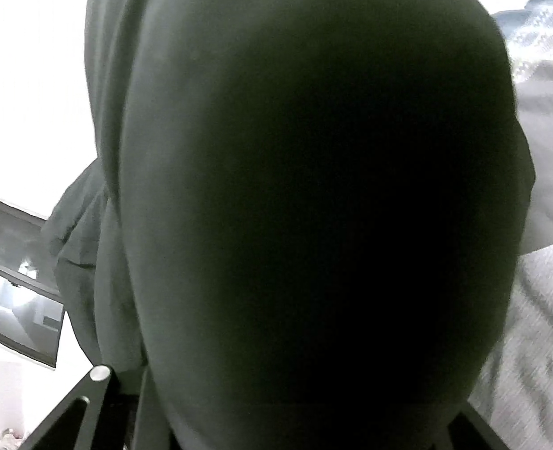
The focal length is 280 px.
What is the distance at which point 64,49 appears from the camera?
2.940ft

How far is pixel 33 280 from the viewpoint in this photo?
1.225 m

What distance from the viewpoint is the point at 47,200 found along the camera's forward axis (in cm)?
124.2

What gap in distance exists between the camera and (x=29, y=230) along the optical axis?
1.207 m
